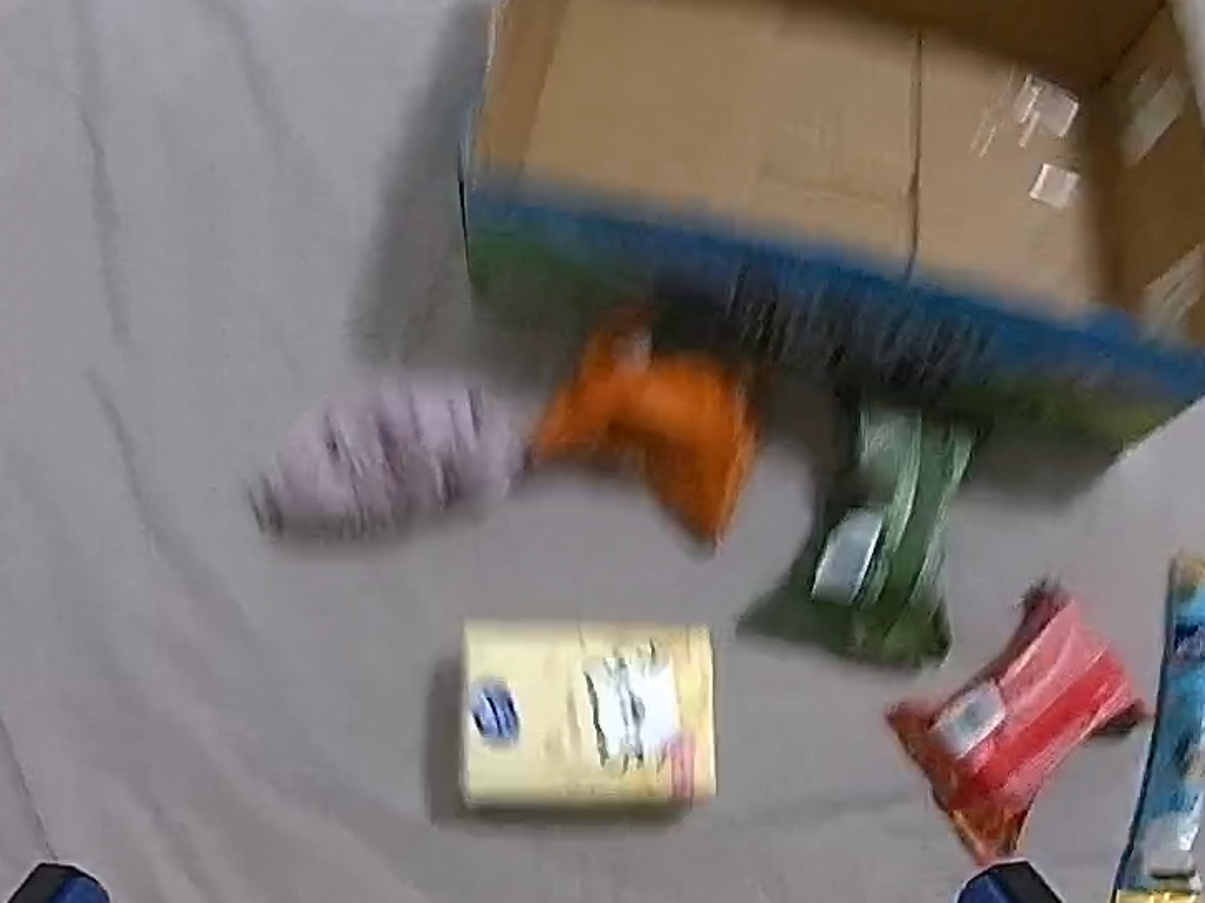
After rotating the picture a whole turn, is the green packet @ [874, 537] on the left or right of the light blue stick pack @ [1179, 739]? left
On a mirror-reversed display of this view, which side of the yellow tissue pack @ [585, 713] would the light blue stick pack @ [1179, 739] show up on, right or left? left
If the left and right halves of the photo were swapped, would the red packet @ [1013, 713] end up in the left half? yes
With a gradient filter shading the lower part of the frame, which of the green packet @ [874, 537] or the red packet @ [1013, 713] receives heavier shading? the red packet
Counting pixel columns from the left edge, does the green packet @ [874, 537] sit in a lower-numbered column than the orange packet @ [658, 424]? no
